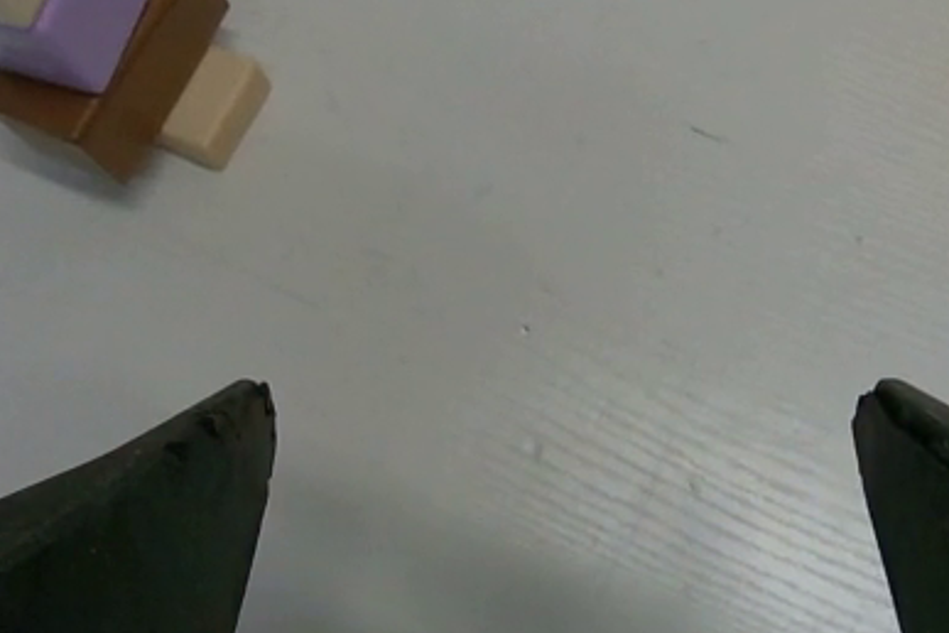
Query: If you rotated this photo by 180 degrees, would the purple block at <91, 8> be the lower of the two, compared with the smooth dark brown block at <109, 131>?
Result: yes
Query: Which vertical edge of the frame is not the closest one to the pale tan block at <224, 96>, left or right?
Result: right
